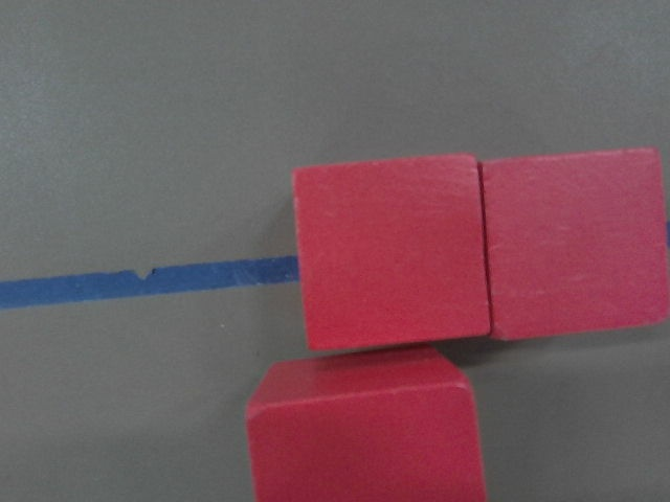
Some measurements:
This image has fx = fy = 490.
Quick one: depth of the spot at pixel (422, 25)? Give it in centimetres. 18.1
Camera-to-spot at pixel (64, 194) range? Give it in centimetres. 17.7
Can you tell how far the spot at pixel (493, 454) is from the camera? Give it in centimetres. 18.6
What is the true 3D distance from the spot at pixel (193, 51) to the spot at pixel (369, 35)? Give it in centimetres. 6.5
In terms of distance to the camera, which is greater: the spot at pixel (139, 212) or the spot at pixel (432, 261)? spot at pixel (139, 212)
